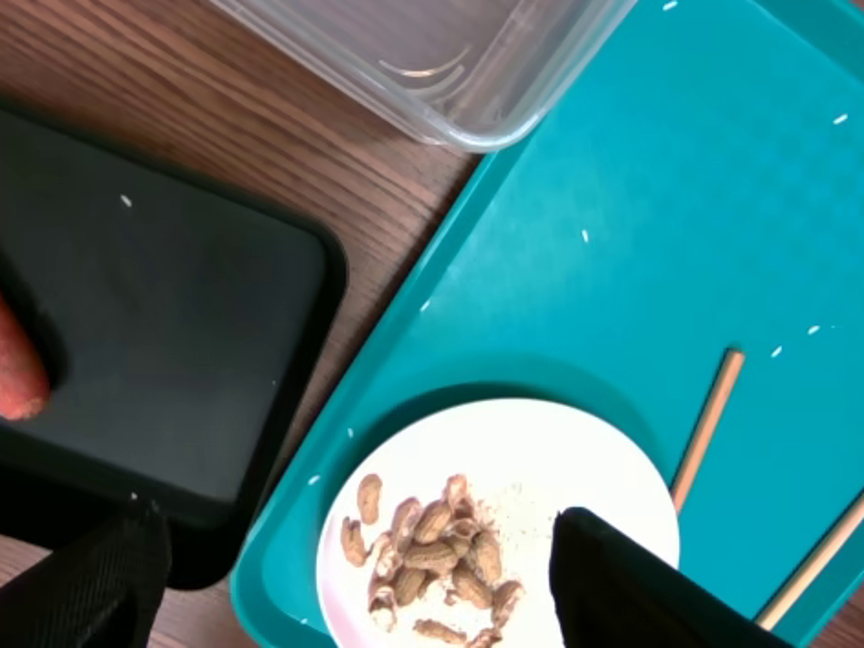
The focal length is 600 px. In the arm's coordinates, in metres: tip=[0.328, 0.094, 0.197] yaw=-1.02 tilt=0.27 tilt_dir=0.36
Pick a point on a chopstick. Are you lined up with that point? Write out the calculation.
Chopstick: pixel (826, 550)
Spot straight below the gripper: (339, 312)
Offset right in the picture ≈ 0.271 m
Offset up in the picture ≈ -0.134 m
Picture right, in the arm's axes = (cos(yaw), sin(yaw)) = (cos(-1.02), sin(-1.02)) = (0.523, -0.852)
Picture up, in the arm's axes = (-sin(yaw), cos(yaw)) = (0.852, 0.523)
Move = offset right · picture right + offset up · picture up = 0.271 · (0.523, -0.852) + (-0.134) · (0.852, 0.523) = (0.028, -0.301) m
Target = tip + move = (0.328, 0.094) + (0.028, -0.301) = (0.356, -0.207) m
Length of the move = √(0.028² + (-0.301)²) = 0.302 m
Lined up (within 0.02 m)? 0.302 ≥ 0.02, so no
